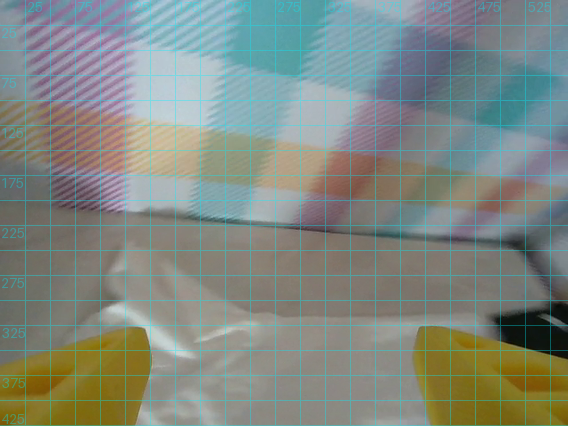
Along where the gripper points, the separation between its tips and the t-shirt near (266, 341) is 26.2 centimetres.
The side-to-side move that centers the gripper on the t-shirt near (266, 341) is 1.6 centimetres left.
